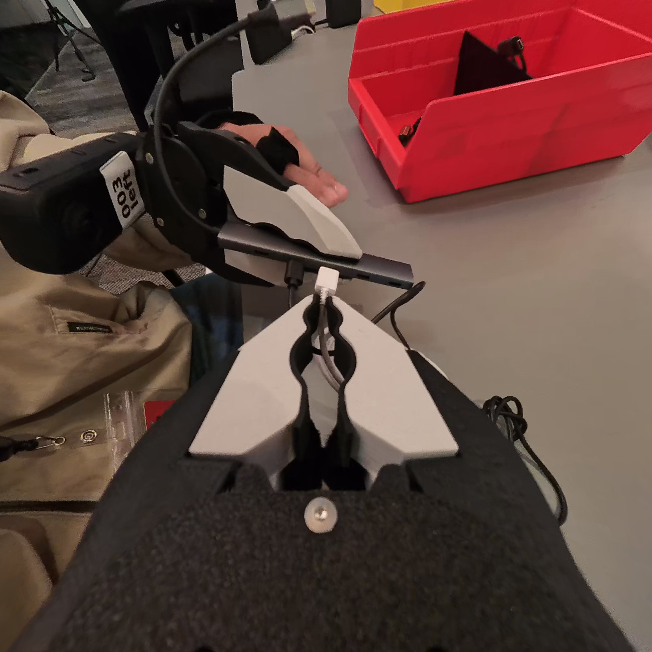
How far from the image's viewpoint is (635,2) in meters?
0.28

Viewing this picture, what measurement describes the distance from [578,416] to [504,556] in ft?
0.69

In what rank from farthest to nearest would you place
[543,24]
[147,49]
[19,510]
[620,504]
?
[147,49] → [543,24] → [19,510] → [620,504]

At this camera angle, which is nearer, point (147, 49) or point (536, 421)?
point (536, 421)

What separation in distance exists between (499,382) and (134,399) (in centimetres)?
31.7

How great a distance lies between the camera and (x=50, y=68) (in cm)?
271.9

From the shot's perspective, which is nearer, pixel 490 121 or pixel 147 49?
pixel 490 121

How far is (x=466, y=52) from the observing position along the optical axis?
0.34 meters

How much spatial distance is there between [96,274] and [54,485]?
1.40 m

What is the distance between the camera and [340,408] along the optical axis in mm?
75

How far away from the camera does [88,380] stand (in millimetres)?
229

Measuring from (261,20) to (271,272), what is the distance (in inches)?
14.88

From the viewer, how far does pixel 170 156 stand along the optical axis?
0.16 meters

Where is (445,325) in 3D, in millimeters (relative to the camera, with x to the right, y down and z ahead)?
(103, 0, 235)

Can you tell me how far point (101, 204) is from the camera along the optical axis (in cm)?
14.8

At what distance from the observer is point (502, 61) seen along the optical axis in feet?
0.98

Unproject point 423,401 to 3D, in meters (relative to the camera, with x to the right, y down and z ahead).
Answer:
(0.027, 0.021, 0.076)
